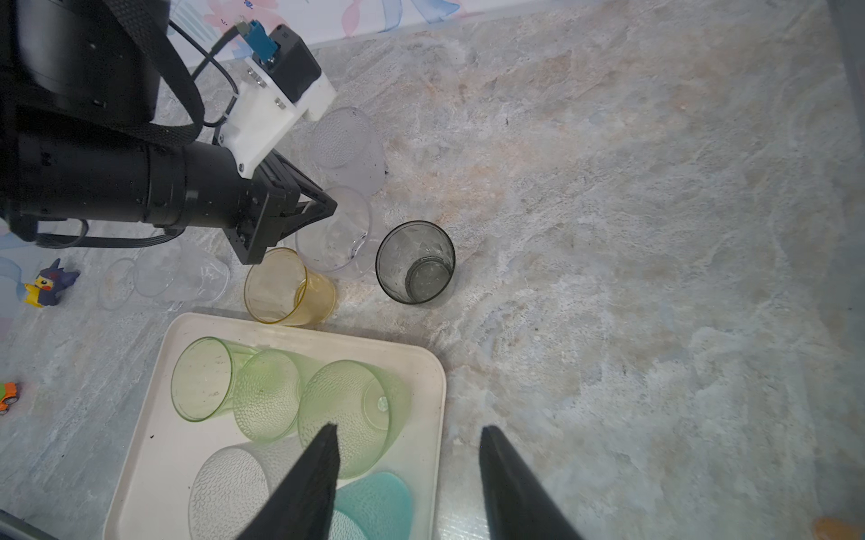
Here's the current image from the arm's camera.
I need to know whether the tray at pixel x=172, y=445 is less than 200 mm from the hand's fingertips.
No

